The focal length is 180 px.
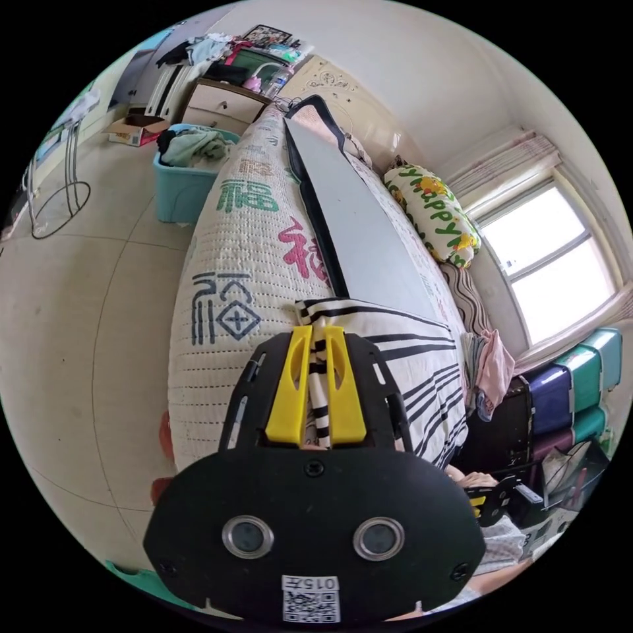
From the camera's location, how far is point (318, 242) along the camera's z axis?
0.276 metres

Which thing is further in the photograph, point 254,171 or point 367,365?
point 254,171

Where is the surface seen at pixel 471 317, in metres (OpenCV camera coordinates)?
(1.250, -0.039, 1.218)

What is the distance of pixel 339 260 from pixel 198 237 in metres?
0.206

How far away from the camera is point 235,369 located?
142 millimetres

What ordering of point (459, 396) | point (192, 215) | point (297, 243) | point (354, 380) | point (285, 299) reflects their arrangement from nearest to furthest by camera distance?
1. point (354, 380)
2. point (285, 299)
3. point (297, 243)
4. point (459, 396)
5. point (192, 215)

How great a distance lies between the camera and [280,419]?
2.59 inches

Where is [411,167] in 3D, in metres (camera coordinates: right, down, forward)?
(0.845, -1.424, 1.210)

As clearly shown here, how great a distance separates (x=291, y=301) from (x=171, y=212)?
0.784 m

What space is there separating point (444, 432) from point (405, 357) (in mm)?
225

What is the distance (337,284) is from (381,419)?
21.1 cm

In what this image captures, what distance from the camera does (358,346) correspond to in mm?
102

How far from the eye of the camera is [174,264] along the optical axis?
546 millimetres

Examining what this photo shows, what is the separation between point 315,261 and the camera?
0.837 ft

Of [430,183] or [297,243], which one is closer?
[297,243]

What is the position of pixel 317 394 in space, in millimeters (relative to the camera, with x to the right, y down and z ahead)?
(-2, 62, 152)

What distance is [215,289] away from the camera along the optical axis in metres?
0.162

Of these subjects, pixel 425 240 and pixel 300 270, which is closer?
pixel 300 270

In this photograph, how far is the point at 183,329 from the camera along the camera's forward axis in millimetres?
146

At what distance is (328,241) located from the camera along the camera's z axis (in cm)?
28.4

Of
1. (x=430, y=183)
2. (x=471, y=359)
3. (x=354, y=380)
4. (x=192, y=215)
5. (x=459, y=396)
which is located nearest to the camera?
(x=354, y=380)

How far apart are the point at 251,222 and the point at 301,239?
0.252 feet

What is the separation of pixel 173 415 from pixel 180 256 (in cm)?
69.2
